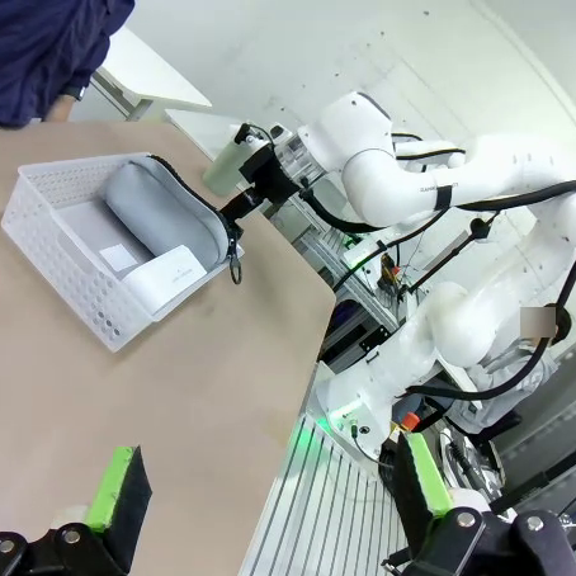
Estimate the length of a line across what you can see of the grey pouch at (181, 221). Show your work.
Physical span ≈ 10.0 cm
Opposite edges: (151, 252), (203, 200)
Span in pixels = √((203 - 151)² + (252 - 200)²) = 74 px
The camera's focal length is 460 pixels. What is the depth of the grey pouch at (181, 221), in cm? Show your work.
Depth = focal length · physical span / span in pixels = 460 · 10.0 / 74 = 62.2 cm
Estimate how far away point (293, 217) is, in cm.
209.4
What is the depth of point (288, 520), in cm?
68.1
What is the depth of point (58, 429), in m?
0.364
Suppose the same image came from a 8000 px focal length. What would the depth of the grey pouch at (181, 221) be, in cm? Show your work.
Depth = focal length · physical span / span in pixels = 8000 · 10.0 / 74 = 1081.1 cm
